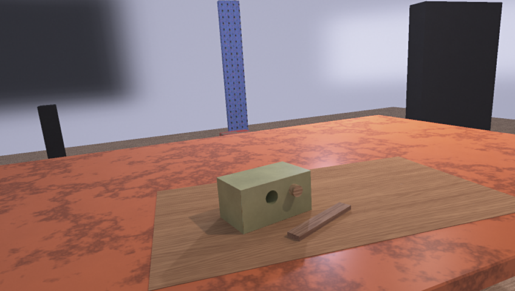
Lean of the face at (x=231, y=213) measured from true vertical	0 deg
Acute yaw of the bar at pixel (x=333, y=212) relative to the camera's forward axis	47 deg
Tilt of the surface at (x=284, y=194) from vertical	0 deg
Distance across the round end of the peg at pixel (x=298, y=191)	2 cm
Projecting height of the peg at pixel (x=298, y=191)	1 cm
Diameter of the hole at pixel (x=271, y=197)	2 cm
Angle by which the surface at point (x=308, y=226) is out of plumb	89 deg
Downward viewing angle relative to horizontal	13 deg
